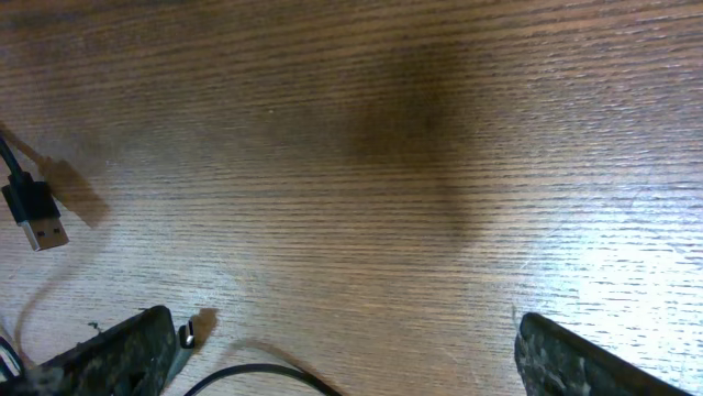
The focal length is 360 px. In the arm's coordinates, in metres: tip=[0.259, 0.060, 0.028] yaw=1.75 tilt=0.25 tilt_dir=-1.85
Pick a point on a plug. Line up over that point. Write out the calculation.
Plug: pixel (28, 193)
Going straight down, the gripper lands at: (373, 259)
Offset right in the picture ~ -0.146 m
Offset up in the picture ~ 0.016 m
Picture right, in the arm's axes = (cos(yaw), sin(yaw)) = (cos(1.75), sin(1.75)) = (-0.178, 0.984)
Picture up, in the arm's axes = (-sin(yaw), cos(yaw)) = (-0.984, -0.178)
Move = offset right * picture right + offset up * picture up = -0.146 * (-0.178, 0.984) + 0.016 * (-0.984, -0.178) = (0.010, -0.147) m
Goal = tip + move = (0.259, 0.060) + (0.010, -0.147) = (0.269, -0.087) m
Length of the move = sqrt(0.010**2 + (-0.147)**2) = 0.147 m
Lined up before the move (within 0.02 m)? 0.147 >= 0.02, so no
